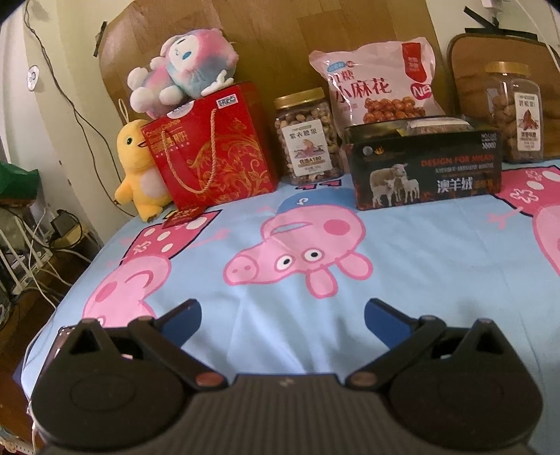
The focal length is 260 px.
Operator: At which pixel can you see a red gift bag, and how far away, in mm?
Robot: 213,150, 386 mm
Operator: Can the camera see the black box right now? Write 1 for yes and 0 for no.
Robot: 1
Operator: Find a pink snack bag. Give the pixel, then the depth in mm.
Robot: 379,83, 349 mm
Operator: Estimate the distance from the camera to the point at 215,130. In mm, please.
Robot: 385
Operator: How far into the scene is the point at 362,354, counting from the camera? In mm, please.
Robot: 156
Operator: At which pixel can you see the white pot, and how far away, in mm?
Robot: no white pot visible
